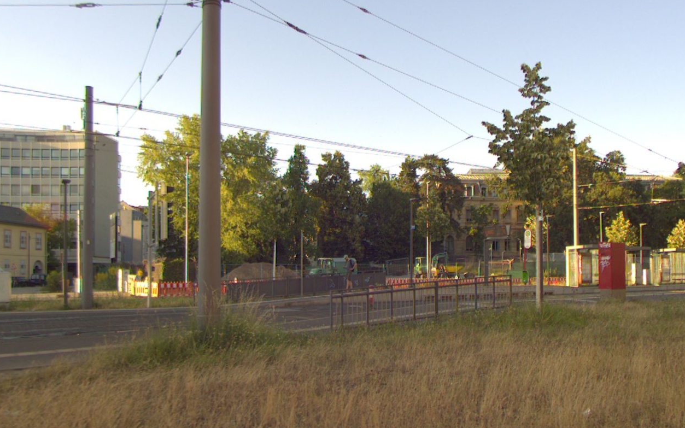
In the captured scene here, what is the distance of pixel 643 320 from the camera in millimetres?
12451

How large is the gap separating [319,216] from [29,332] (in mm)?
64741

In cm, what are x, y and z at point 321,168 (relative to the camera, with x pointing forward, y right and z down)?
(7804, -307, -617)

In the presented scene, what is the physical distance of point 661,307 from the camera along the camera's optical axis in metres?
14.3

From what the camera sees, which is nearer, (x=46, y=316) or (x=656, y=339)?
(x=656, y=339)

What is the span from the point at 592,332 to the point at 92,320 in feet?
39.3

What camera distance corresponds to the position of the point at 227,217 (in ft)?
210

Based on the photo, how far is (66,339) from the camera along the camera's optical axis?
1010 cm

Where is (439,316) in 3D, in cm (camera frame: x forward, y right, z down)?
(1249, 229, 232)

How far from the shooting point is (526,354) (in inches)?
323

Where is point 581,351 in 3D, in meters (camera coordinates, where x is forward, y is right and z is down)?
(7.92, 3.59, 1.99)

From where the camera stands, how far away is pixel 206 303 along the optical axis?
29.0ft

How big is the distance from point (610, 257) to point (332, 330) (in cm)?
1198

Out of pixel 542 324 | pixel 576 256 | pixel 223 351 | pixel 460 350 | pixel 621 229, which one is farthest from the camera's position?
pixel 621 229

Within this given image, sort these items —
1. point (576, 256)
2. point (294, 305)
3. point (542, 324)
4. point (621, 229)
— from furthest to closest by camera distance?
point (621, 229) → point (576, 256) → point (294, 305) → point (542, 324)

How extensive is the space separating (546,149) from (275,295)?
12705 mm

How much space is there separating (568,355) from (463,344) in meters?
2.13

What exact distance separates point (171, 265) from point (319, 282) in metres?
20.3

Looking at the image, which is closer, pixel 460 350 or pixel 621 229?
pixel 460 350

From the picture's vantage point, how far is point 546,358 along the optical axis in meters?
7.47

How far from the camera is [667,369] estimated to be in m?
7.16

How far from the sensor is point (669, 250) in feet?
145

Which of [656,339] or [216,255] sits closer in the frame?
[216,255]
